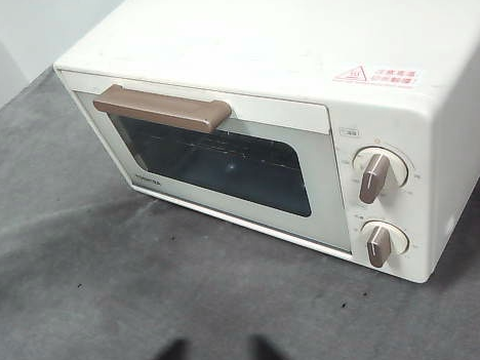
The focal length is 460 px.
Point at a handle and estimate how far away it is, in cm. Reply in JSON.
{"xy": [199, 116], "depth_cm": 34.6}
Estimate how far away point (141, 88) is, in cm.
39.4
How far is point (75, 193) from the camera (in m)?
0.658
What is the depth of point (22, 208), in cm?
67.4
